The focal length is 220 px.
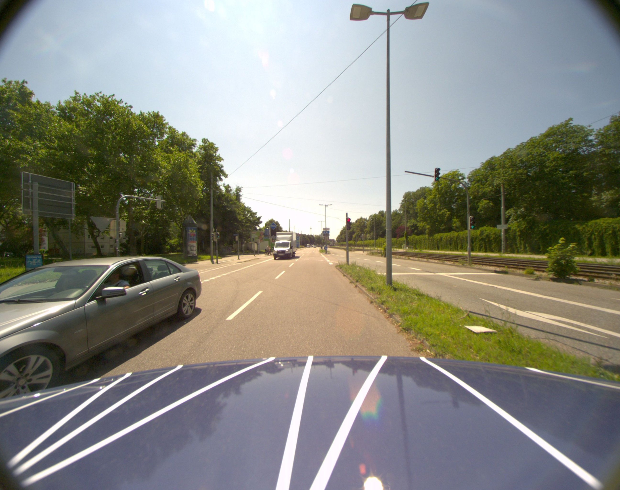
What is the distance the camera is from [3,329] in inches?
90.0

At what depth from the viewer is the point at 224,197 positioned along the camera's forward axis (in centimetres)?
5063

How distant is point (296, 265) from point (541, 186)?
79.2 ft

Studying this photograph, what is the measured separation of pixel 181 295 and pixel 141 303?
1023 mm

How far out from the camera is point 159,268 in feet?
14.5

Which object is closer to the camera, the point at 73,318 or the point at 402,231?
the point at 73,318

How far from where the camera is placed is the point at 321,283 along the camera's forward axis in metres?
9.55

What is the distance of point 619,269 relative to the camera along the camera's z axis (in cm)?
1205

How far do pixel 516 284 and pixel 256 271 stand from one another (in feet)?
43.4

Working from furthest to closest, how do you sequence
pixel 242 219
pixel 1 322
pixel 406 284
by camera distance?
1. pixel 242 219
2. pixel 406 284
3. pixel 1 322

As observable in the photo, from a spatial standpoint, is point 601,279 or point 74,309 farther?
point 601,279

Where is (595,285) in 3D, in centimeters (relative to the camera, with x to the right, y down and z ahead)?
(1035, 139, 792)

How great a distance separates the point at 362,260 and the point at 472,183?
106ft

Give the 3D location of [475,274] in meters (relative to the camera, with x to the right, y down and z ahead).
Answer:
(8.80, 1.45, 11.66)

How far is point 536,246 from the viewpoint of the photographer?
21488mm

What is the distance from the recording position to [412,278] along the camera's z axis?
10.2 m

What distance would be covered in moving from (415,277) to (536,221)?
21.0 m

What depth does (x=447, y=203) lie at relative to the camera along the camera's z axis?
132 ft

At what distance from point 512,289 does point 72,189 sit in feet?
78.8

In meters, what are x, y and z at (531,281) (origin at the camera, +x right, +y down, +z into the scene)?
(9.51, 1.46, 9.38)

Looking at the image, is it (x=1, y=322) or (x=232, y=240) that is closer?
(x=1, y=322)

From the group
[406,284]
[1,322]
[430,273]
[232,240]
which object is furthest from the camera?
[232,240]

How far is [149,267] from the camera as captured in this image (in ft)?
13.5
